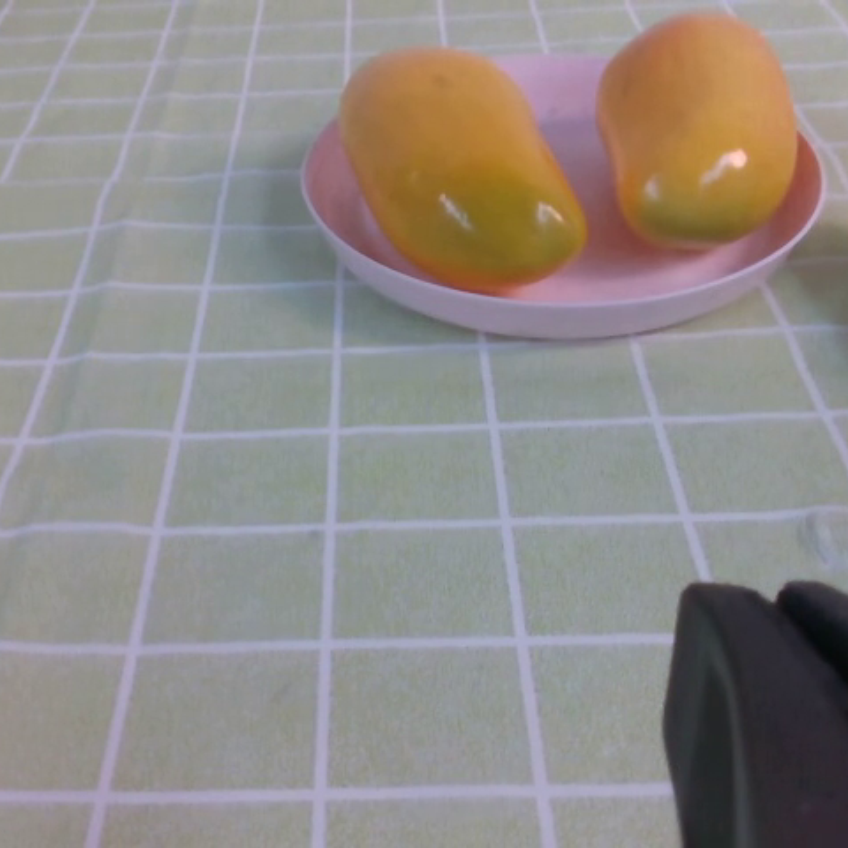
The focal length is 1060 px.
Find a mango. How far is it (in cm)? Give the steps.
Pixel: (467, 189)
Edge pixels: (371, 211), (536, 127)
Size in pixels = sqrt((536 - 371)^2 + (211 - 127)^2) = 185 px
Physical size ≈ 6.1 cm
Distance = focal length * physical size / size in pixels = 1060 * 6.1 / 185 = 35.0 cm
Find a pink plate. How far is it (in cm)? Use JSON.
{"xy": [628, 287], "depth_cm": 36.7}
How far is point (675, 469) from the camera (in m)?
0.301
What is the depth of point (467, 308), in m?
0.344
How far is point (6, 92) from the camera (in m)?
0.533
